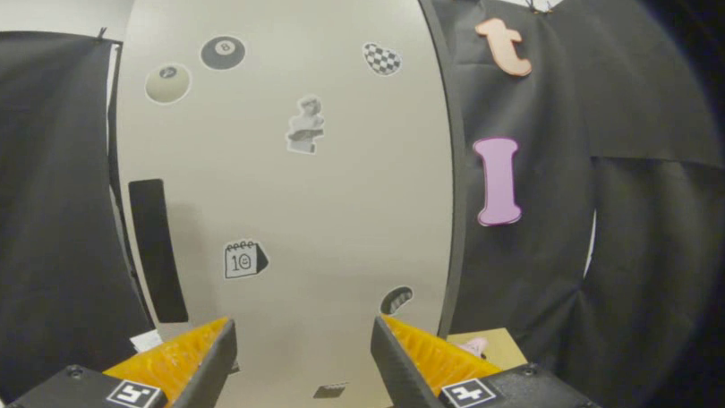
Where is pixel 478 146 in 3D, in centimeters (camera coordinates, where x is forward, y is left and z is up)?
(87.0, -38.7, 21.0)

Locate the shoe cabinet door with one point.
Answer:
(288, 188)

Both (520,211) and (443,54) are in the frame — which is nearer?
(443,54)

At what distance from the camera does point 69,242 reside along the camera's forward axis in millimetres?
581

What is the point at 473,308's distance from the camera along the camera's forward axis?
945mm

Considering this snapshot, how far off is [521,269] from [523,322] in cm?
27.6

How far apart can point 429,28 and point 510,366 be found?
904mm

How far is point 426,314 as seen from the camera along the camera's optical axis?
0.372 meters

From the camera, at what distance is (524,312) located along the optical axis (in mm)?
915

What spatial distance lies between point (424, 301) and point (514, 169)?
0.708 meters

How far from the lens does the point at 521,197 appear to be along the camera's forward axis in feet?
2.842

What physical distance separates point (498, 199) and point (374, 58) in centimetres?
75.4

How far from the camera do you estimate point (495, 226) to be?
0.895 metres

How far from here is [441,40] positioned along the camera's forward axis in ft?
1.061

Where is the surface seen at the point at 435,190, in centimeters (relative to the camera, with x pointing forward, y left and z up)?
(34.3, -9.0, 1.9)

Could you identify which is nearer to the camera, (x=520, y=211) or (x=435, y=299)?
(x=435, y=299)

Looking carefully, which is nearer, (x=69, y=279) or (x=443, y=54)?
(x=443, y=54)

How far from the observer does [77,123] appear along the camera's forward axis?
60.6cm
